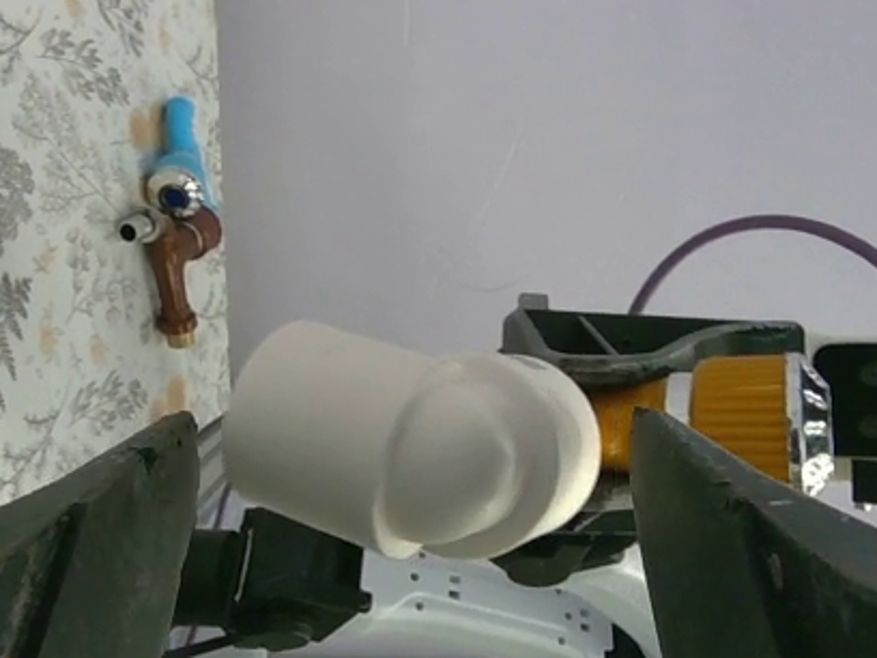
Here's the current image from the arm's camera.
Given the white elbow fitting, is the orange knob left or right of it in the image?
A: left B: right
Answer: B: right
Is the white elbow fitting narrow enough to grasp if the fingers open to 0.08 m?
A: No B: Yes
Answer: B: Yes
